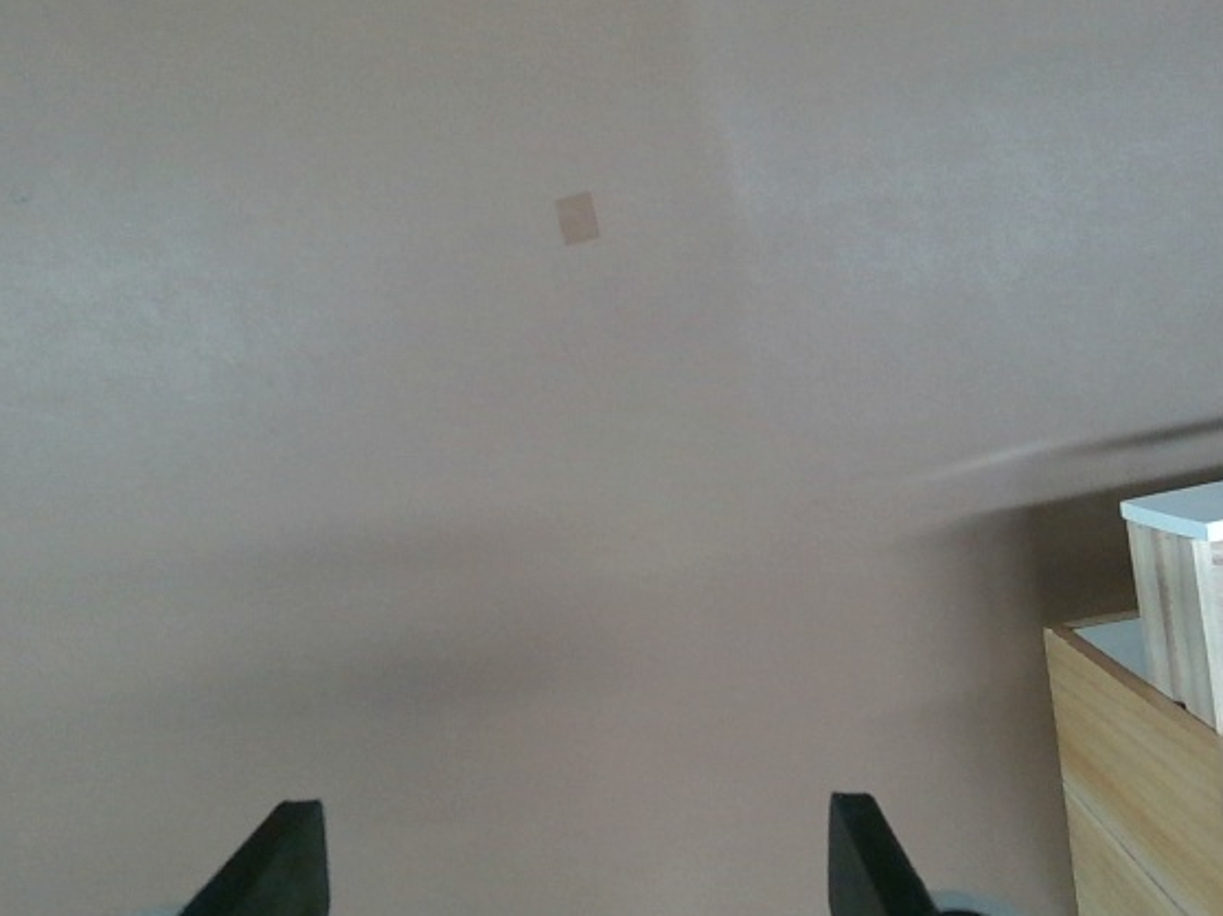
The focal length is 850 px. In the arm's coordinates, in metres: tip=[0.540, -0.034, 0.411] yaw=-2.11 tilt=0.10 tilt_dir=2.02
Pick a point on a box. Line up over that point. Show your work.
Box: pixel (1178, 811)
Spot straight below the gripper: (653, 480)
Offset right in the image ≈ 0.273 m
Offset up in the image ≈ -0.152 m
Image right, in the arm's axes = (cos(yaw), sin(yaw)) = (cos(-2.11), sin(-2.11)) = (-0.513, -0.858)
Image up, in the arm's axes = (-sin(yaw), cos(yaw)) = (0.858, -0.513)
Move = offset right · image right + offset up · image up = 0.273 · (-0.513, -0.858) + (-0.152) · (0.858, -0.513) = (-0.270, -0.156) m
Target = tip + move = (0.540, -0.034) + (-0.270, -0.156) = (0.270, -0.190) m
Distance to move = √((-0.270)² + (-0.156)²) = 0.312 m
Already lined up (within 0.02 m)? 0.312 ≥ 0.02, so no
